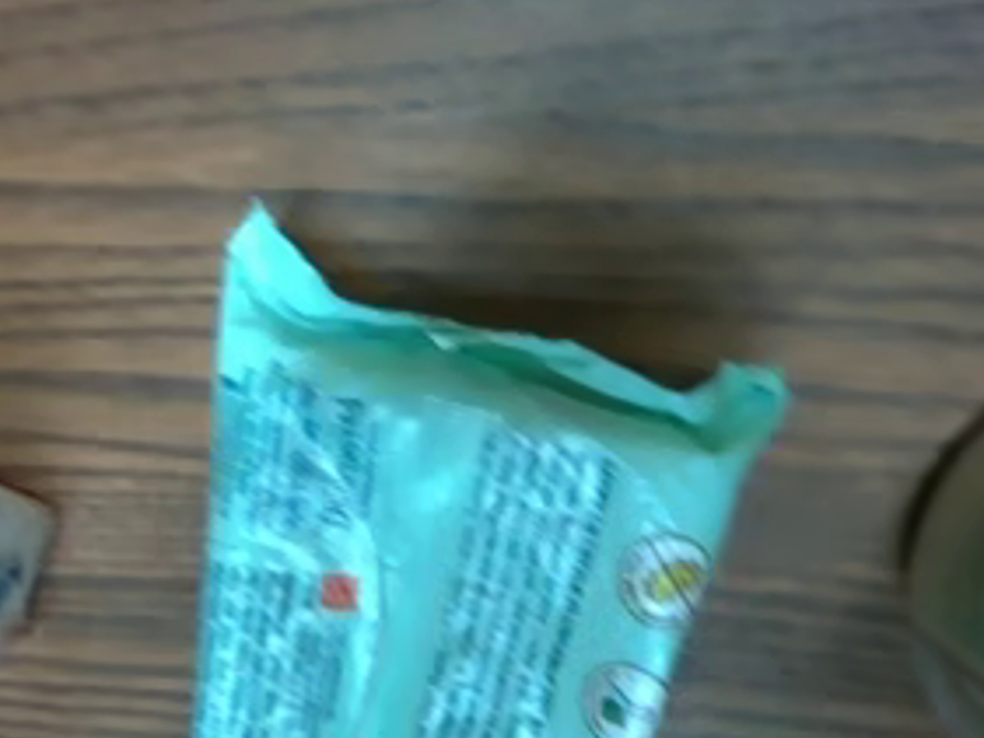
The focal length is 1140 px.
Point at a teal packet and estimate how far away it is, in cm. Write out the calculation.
Pixel: (453, 669)
Edges: (202, 591), (652, 734)
Apparent size = √((652 − 202)² + (734 − 591)²) = 472 px
Actual size ≈ 6.4 cm
Depth = focal length × actual size / apparent size = 1140 × 6.4 / 472 = 15.5 cm
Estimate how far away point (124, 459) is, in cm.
18.6
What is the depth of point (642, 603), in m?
0.148
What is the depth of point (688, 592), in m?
0.147
